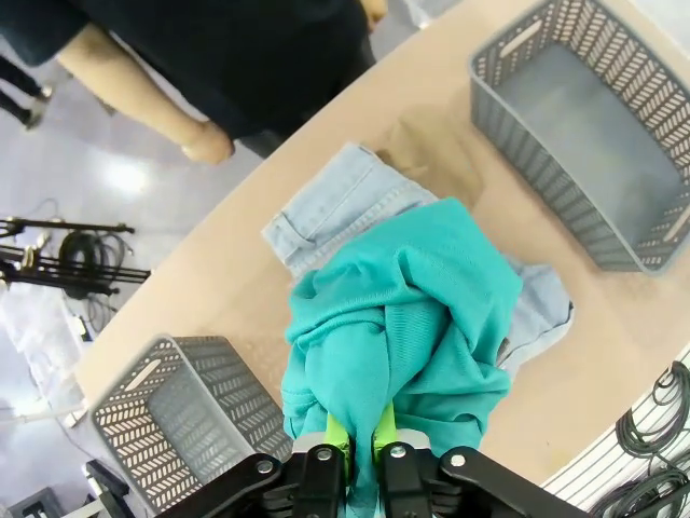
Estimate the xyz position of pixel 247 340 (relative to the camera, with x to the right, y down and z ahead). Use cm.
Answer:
(-12.8, 10.2, 51.1)

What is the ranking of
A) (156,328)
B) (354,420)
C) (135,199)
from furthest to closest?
(135,199), (156,328), (354,420)

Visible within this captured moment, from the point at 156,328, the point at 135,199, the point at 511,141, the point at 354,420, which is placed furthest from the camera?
the point at 135,199

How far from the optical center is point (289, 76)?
50.9 centimetres

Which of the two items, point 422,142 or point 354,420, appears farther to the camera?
point 422,142

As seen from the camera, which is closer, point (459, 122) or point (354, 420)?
point (354, 420)

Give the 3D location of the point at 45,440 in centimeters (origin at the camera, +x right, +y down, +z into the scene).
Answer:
(-169.1, 100.4, 160.9)

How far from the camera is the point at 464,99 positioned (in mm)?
473

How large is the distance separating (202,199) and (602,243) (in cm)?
131.9

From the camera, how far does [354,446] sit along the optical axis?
10.6 centimetres

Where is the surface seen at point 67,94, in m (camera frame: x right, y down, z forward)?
(-1.461, -0.904, 1.578)

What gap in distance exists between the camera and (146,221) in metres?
1.431

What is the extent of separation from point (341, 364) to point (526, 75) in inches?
20.12

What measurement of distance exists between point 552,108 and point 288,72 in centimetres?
36.8

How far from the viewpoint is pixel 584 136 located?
44.2 centimetres

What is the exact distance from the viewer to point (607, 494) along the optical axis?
52.4 centimetres

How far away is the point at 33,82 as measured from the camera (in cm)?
155.8

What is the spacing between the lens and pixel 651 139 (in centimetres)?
42.0

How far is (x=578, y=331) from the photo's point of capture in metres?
0.436

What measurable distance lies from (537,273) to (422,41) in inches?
13.83

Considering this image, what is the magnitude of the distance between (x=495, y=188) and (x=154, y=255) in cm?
132.5

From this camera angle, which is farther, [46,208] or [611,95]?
[46,208]

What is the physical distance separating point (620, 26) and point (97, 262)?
180.6 centimetres
